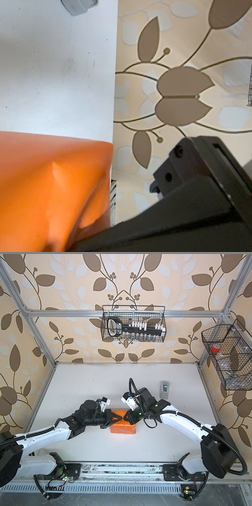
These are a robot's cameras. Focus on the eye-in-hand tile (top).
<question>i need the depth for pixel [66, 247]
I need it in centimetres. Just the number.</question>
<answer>9.5</answer>
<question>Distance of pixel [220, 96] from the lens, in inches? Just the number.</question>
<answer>25.9</answer>
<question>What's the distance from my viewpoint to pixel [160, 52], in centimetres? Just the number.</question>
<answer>67.9</answer>
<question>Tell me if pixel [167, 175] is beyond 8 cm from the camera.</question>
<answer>yes</answer>
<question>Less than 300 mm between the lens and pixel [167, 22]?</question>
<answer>no</answer>
